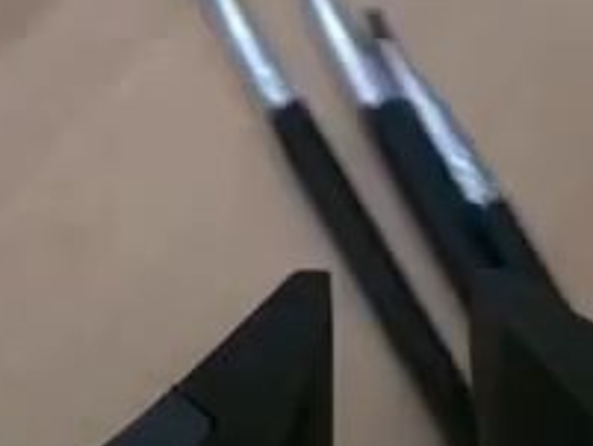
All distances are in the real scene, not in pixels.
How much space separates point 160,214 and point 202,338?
0.79 inches

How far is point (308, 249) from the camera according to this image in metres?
0.14

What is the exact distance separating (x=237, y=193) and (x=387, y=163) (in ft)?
0.07

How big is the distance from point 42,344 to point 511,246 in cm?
6.5

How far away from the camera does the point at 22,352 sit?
0.13m

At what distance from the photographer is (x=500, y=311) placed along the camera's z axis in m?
0.09

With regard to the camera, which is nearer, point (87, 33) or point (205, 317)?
point (205, 317)

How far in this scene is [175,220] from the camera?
0.455 feet

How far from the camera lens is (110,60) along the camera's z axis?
0.500 ft

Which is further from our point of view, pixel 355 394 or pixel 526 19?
pixel 526 19

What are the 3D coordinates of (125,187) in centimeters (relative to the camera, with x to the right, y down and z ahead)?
(-2.5, -0.5, 14.2)

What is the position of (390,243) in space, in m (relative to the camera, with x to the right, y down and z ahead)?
(0.013, 0.003, 0.135)

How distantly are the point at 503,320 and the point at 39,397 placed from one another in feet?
0.22

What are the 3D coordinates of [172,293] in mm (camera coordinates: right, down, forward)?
(-17, 10, 134)

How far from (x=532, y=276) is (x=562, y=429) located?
0.06 meters

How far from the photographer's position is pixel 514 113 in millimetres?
144

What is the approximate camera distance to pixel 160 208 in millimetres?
140

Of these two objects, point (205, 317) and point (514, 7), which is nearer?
point (205, 317)

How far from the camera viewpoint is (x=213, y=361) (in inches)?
3.24

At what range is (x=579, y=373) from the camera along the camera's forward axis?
0.255 feet
